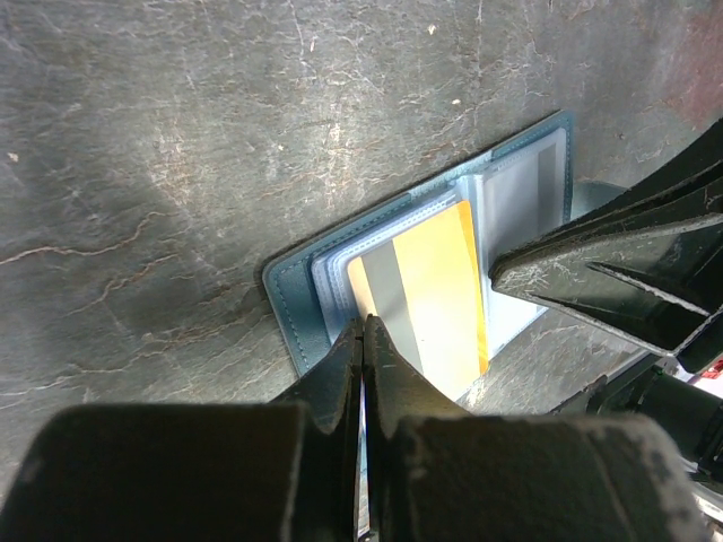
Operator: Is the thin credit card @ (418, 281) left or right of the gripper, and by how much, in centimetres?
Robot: 2.0 cm right.
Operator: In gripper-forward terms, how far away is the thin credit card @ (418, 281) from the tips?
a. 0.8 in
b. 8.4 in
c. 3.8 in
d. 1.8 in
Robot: a
